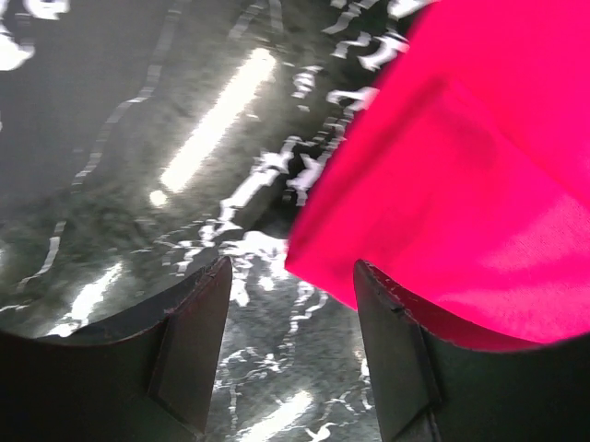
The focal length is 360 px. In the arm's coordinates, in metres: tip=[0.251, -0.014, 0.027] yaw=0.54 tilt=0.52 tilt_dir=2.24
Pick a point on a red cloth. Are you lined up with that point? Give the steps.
Red cloth: pixel (455, 186)
Spot straight below the gripper: (295, 251)
Gap right in the image: about 0.066 m
Gap up in the image: about 0.035 m
Image right, in the arm's axes = (cos(yaw), sin(yaw)) = (cos(0.54), sin(0.54)) = (0.858, 0.514)
Image up, in the arm's axes = (-sin(yaw), cos(yaw)) = (-0.514, 0.858)
Move = gap right * image right + gap up * image up = 0.066 * (0.858, 0.514) + 0.035 * (-0.514, 0.858) = (0.039, 0.064) m
Target = tip + move = (0.251, -0.014) + (0.039, 0.064) = (0.290, 0.050) m
Distance to move = sqrt(0.039^2 + 0.064^2) = 0.075 m
Lined up (within 0.02 m)? 0.075 >= 0.02, so no
